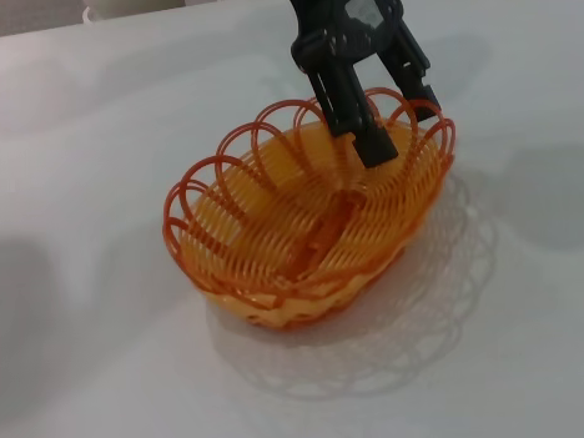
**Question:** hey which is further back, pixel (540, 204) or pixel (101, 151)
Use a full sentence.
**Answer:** Ranking pixel (540, 204) and pixel (101, 151) by depth, the farther comes out as pixel (101, 151).

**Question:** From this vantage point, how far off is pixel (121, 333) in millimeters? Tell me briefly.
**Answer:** The depth at pixel (121, 333) is 387 mm.

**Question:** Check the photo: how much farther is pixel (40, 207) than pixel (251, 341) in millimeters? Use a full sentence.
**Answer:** Pixel (40, 207) is farther from the camera than pixel (251, 341) by 119 mm.

